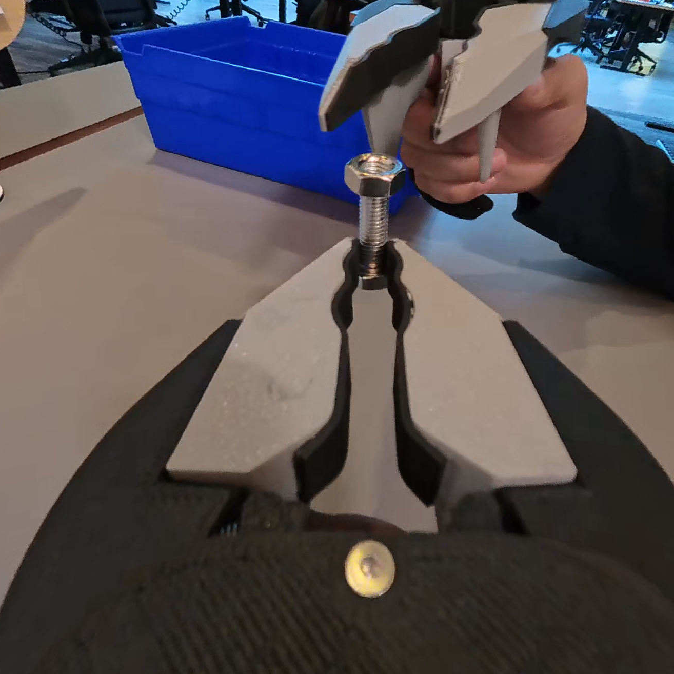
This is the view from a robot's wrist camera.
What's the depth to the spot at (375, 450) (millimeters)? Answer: 214
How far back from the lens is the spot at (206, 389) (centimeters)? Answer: 8.3
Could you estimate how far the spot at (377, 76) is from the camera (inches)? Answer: 5.5
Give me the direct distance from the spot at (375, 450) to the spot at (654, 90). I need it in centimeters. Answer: 578.4
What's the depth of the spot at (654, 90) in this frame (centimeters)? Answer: 388.3
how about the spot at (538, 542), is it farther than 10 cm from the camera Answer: no
